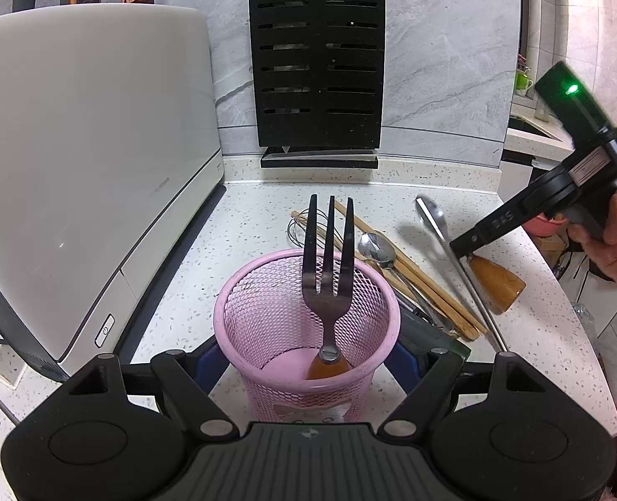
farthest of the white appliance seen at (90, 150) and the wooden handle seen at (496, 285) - the wooden handle
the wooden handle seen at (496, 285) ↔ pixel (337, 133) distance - 0.260m
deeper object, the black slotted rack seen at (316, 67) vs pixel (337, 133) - pixel (337, 133)
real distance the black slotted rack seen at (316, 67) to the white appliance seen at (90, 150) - 0.269m
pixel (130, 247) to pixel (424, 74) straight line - 0.410m
